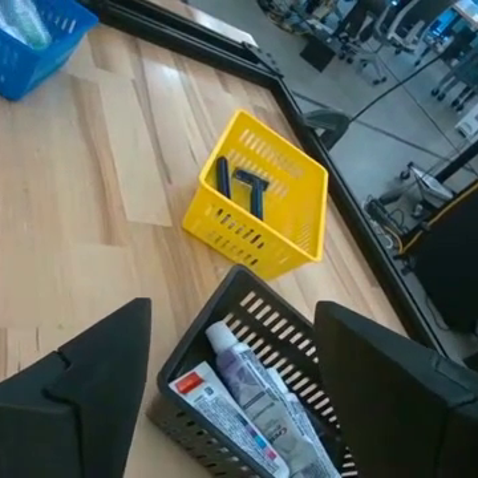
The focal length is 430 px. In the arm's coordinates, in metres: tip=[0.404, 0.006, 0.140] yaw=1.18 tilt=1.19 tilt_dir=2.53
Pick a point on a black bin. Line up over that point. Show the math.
Black bin: at (258, 387)
Spot straight below the gripper: (68, 476)
Offset right in the image ≈ 0.101 m
Offset up in the image ≈ 0.060 m
Image right, in the arm's axes = (cos(yaw), sin(yaw)) = (cos(1.18), sin(1.18)) = (0.381, 0.925)
Image up, in the arm's axes = (-sin(yaw), cos(yaw)) = (-0.925, 0.381)
Move = offset right × image right + offset up × image up = 0.101 × (0.381, 0.925) + 0.060 × (-0.925, 0.381) = (-0.017, 0.116) m
New position = tip + move = (0.404, 0.006) + (-0.017, 0.116) = (0.387, 0.122) m
Distance to move = √((-0.017)² + 0.116²) = 0.117 m
Lined up before moving (within 0.02 m)? 0.117 ≥ 0.02, so no
